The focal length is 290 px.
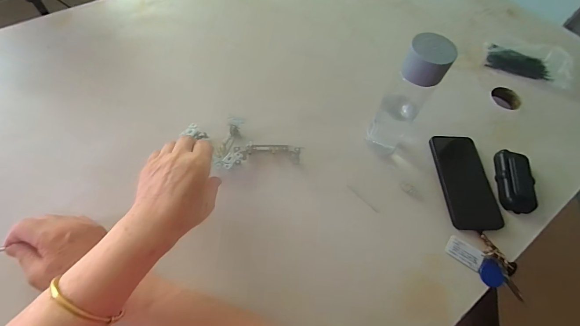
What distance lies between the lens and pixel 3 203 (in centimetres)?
42.6

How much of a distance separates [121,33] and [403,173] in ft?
2.044

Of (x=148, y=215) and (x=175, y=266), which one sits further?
(x=175, y=266)

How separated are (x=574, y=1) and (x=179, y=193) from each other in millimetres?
1681

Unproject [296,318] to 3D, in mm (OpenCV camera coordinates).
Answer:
(9, 211, 397)

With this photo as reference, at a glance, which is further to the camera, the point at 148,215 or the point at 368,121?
the point at 368,121

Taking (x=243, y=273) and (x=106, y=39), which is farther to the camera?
(x=106, y=39)

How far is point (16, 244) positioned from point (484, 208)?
63.9cm

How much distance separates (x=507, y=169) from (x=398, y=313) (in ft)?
1.006

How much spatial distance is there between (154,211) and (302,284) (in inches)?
8.94

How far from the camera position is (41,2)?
91.9cm

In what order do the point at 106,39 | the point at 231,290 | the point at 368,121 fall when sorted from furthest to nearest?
the point at 106,39 > the point at 368,121 > the point at 231,290

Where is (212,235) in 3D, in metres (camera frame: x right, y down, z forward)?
(-0.119, 0.112, 0.450)

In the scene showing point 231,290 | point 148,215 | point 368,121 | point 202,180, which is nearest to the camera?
point 148,215

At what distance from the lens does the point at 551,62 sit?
61.3cm

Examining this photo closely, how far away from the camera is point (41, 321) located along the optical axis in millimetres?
223

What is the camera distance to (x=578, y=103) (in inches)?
22.75

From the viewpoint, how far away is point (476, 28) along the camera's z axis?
0.643 meters

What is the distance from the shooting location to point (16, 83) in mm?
535

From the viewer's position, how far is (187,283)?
427 millimetres

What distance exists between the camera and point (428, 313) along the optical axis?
1.223 ft

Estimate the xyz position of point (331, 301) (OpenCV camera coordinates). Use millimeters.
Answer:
(54, 181, 385)

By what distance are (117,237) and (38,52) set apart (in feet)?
1.802
